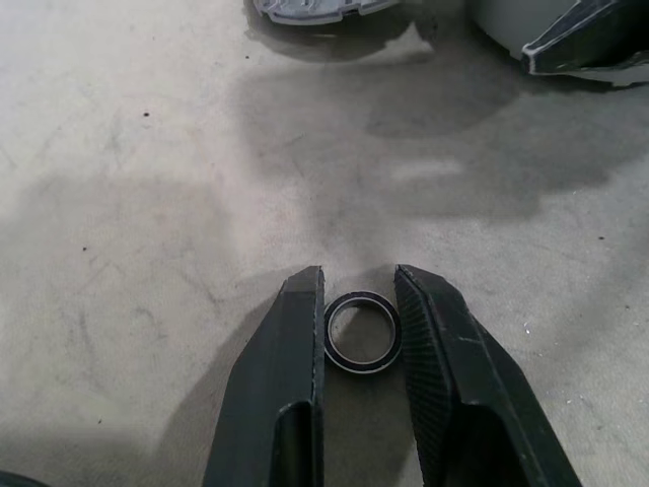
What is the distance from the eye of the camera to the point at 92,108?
148 mm

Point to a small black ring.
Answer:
[363,331]

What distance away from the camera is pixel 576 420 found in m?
0.09

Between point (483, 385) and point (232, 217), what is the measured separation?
0.274 ft

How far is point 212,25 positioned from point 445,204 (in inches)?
5.11

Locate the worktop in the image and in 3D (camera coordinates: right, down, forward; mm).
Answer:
(132, 182), at (-63, -21, 129)

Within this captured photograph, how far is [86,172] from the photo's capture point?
13.2 centimetres

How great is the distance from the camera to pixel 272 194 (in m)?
0.12

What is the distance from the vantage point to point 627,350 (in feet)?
0.31

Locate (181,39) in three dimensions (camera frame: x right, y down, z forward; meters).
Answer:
(-0.061, -0.088, 0.166)

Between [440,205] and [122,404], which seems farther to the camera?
[440,205]

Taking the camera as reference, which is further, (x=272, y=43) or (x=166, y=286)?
(x=272, y=43)

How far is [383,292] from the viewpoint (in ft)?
0.34

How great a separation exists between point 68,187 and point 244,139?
60 millimetres

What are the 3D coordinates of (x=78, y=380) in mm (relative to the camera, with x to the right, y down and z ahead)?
(-61, 33, 98)

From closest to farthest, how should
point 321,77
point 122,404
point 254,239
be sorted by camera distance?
point 122,404
point 254,239
point 321,77

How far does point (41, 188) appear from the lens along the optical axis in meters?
0.13

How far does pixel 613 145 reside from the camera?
12.6 cm

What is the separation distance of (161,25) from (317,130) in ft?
0.32
